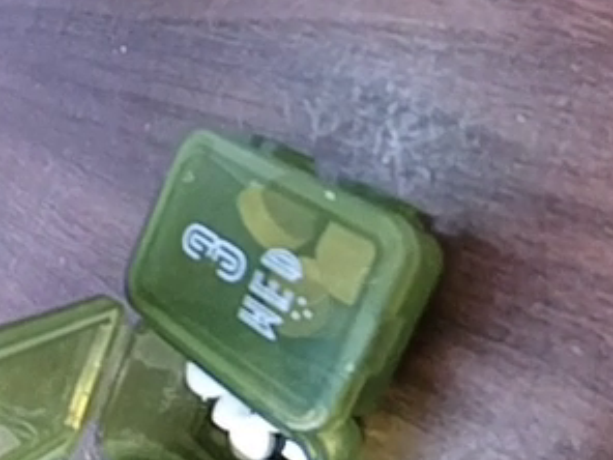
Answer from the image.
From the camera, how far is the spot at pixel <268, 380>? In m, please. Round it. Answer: around 0.08 m
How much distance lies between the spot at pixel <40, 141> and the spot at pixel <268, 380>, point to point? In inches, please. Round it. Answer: around 4 in
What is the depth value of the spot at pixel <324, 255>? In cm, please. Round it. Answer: around 8 cm
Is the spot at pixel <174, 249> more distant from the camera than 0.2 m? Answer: no
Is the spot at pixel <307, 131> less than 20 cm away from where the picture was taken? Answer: yes
